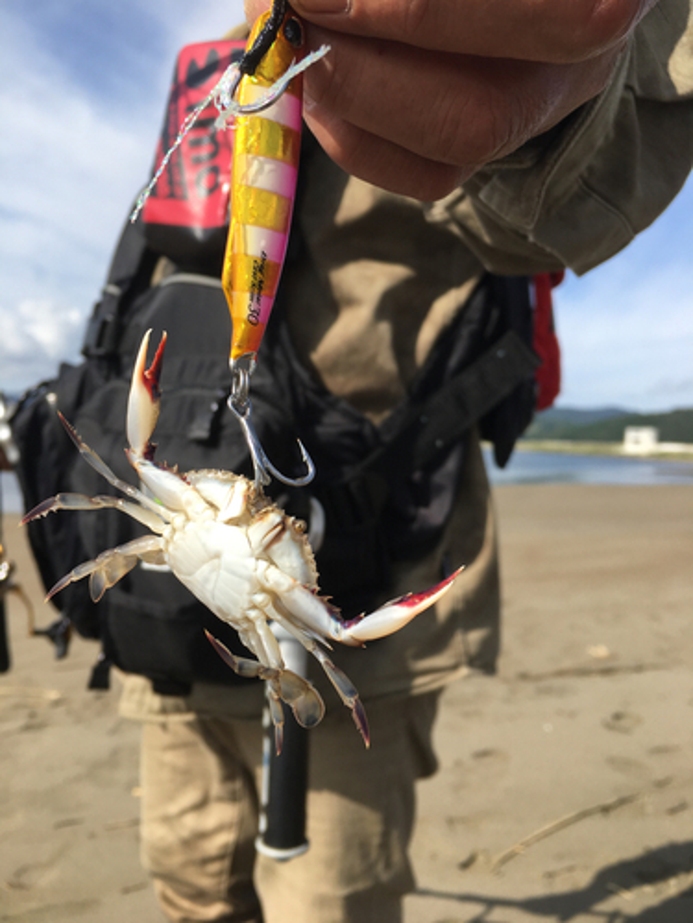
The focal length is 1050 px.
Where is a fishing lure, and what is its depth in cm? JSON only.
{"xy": [263, 205], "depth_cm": 18.5}
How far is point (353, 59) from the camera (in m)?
0.194
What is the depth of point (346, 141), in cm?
21.2
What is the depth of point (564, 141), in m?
0.259
